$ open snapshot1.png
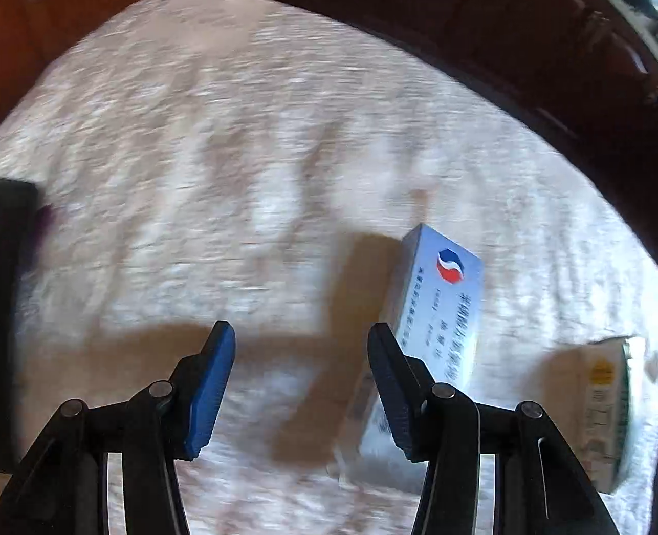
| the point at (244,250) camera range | 15.9 cm |
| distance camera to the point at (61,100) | 15.7 cm |
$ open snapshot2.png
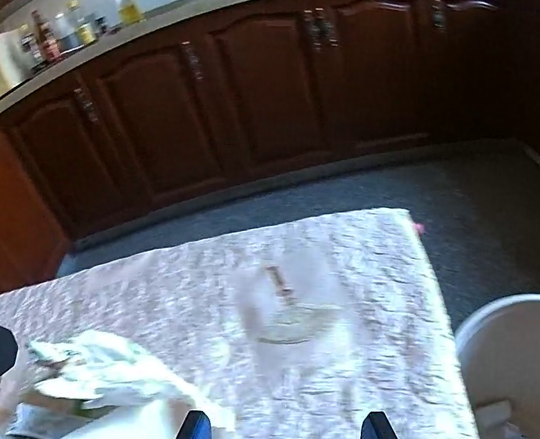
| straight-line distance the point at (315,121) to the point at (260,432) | 126.7 cm |
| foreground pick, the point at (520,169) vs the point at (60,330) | the point at (60,330) |
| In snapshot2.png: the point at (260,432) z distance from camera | 25.3 cm |
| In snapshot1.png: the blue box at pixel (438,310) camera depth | 13.8 cm |
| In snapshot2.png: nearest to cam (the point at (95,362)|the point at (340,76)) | the point at (95,362) |
